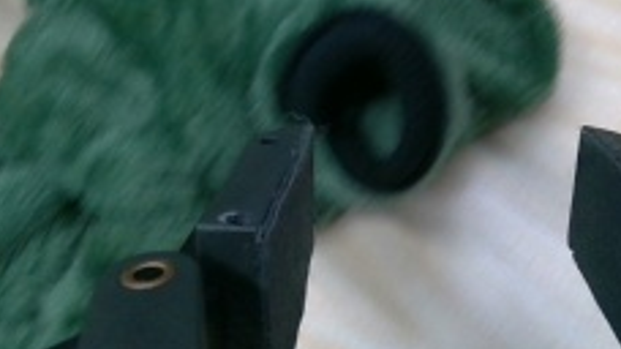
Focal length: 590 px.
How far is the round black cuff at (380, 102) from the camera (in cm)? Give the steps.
Real span ~ 4.1 cm
Edge pixels: (313, 32), (436, 160)
Apparent span = sqrt((436 - 313)**2 + (160 - 32)**2) = 178 px
Depth = focal length * real span / apparent span = 590 * 4.1 / 178 = 13.6 cm
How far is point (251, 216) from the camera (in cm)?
7.2
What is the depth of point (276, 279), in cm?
7.4
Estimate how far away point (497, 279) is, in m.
0.162
